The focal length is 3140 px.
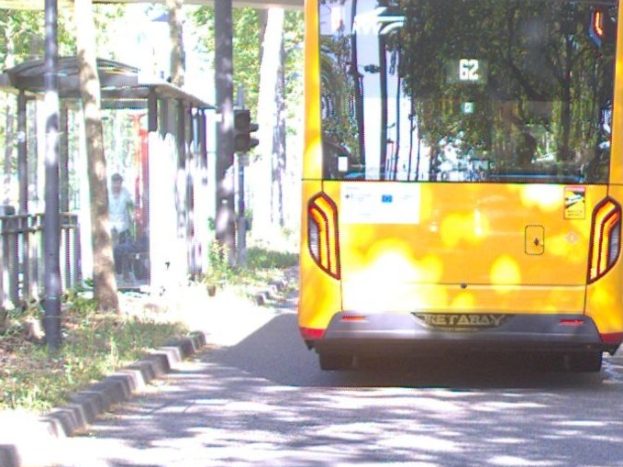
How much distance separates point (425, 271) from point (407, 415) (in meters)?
1.95

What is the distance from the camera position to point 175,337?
29.0 m

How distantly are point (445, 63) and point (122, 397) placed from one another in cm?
385

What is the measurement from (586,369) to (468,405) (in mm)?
1069

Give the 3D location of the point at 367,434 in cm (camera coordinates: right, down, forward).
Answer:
(36, 127, 1999)

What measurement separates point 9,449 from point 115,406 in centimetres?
345

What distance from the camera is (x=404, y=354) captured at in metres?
24.7

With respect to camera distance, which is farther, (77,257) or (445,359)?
(77,257)

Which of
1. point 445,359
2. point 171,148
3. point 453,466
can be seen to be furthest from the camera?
point 171,148

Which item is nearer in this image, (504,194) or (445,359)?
(504,194)

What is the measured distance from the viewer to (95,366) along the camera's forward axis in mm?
24831

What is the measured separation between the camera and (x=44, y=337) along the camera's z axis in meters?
27.9

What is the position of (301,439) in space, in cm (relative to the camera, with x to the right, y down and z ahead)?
(-6, 128, 1975)

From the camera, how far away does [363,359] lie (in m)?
25.1

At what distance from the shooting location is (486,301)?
23.4 meters

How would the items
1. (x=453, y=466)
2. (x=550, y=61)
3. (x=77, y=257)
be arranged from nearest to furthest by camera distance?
(x=453, y=466) → (x=550, y=61) → (x=77, y=257)

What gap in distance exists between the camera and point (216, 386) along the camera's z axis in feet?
81.3

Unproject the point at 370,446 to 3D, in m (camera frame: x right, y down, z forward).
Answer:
(0.36, 1.29, 19.11)

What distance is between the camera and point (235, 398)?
23520mm

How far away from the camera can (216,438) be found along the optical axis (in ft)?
64.8

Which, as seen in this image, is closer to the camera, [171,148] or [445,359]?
[445,359]

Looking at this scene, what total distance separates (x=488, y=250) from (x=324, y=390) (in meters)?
2.10

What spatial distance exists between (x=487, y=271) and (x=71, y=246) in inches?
342
